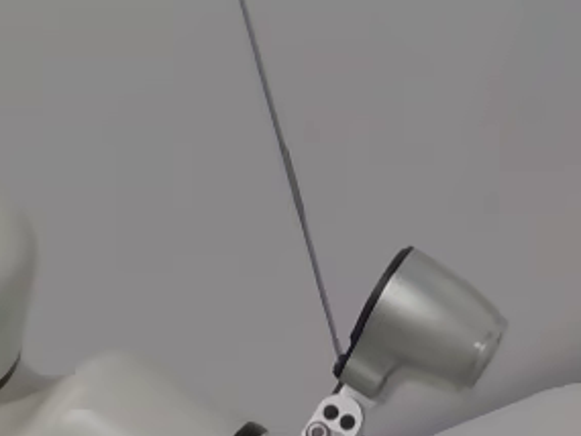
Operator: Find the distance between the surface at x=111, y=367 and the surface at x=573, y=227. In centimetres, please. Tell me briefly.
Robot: That's roughly 54.3 cm.
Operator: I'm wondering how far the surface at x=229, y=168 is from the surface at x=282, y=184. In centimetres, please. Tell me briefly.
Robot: Roughly 3.8 cm.
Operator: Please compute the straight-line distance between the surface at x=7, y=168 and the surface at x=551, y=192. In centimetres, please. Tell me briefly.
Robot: About 37.7 cm.
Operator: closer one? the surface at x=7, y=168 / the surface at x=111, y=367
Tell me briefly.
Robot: That would be the surface at x=111, y=367.
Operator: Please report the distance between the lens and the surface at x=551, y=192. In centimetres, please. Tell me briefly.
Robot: Roughly 89.1 cm from the viewpoint.
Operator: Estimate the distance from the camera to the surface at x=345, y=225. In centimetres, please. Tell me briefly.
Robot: The depth is 84.6 cm.
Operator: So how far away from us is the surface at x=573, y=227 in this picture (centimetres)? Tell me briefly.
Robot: That's 90.4 cm.
